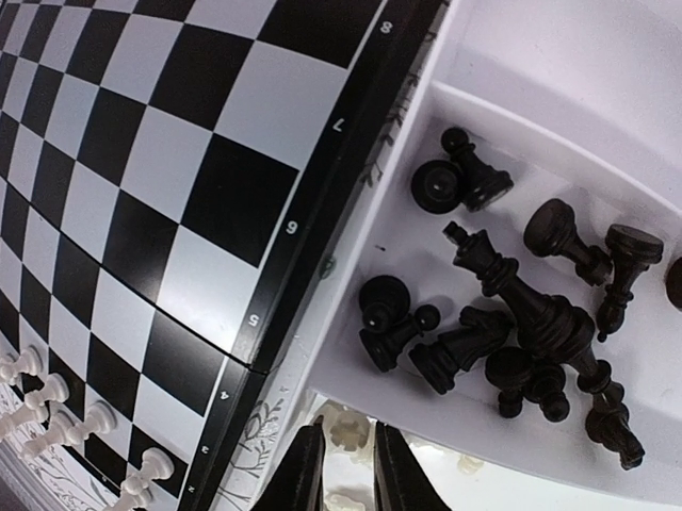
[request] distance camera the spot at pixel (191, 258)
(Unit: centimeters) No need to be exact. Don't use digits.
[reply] eleven centimetres
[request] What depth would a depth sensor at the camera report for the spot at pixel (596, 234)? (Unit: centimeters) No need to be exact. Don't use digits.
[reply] nine centimetres
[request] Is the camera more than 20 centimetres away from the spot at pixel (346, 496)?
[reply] no
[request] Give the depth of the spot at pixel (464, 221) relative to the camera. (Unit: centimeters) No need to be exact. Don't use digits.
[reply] ten centimetres
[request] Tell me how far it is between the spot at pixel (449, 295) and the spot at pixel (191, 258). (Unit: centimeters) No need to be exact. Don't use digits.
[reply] eight centimetres
